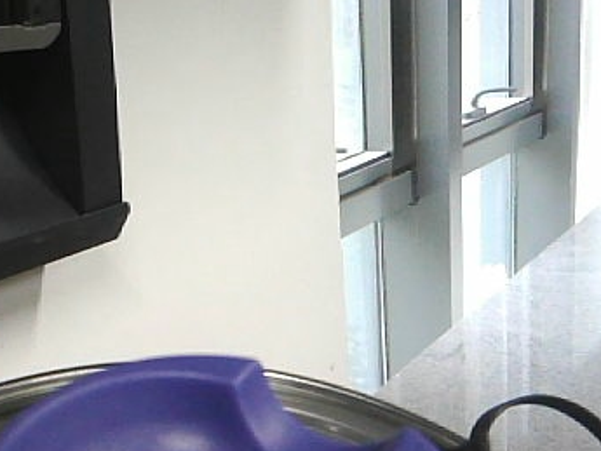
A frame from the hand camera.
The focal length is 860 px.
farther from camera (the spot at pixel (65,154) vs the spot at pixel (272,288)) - the spot at pixel (272,288)
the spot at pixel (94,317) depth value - 0.60 m
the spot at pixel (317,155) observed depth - 0.85 m
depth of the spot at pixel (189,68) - 0.66 m
